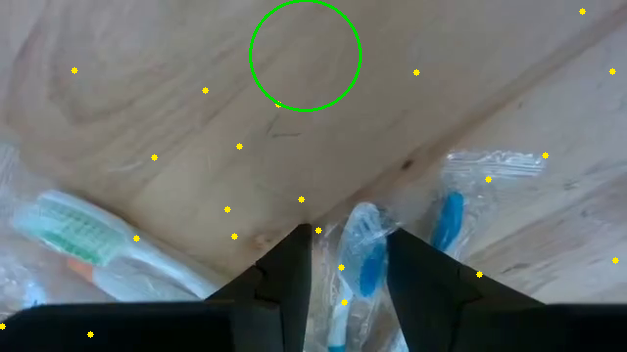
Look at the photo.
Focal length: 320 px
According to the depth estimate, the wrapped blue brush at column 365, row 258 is 0.11 m from the camera.
